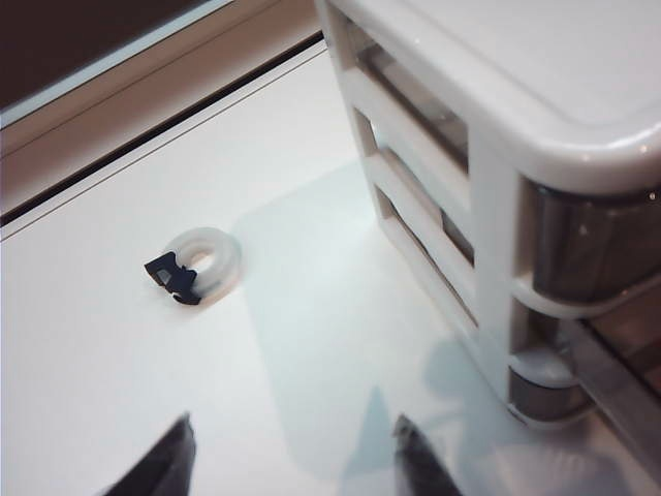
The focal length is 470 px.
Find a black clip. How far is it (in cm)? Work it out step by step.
Location: (176, 278)
Edge pixels: (156, 258), (199, 298)
Size in pixels = √((199 - 156)² + (298 - 258)²) = 59 px
Real size ≈ 3.9 cm
Depth = focal length × real size / size in pixels = 470 × 3.9 / 59 = 31.1 cm
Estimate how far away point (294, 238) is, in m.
0.314
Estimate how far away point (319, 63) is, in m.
0.416
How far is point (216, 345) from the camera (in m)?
0.281
